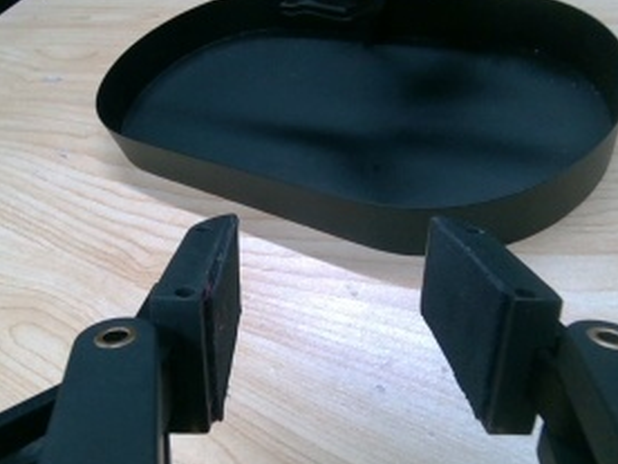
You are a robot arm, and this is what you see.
point (301, 270) depth (from camera): 21 cm
point (504, 400) range from camera: 8 cm
point (276, 106) z-depth: 29 cm
lens-to-point (498, 337) distance: 7 cm
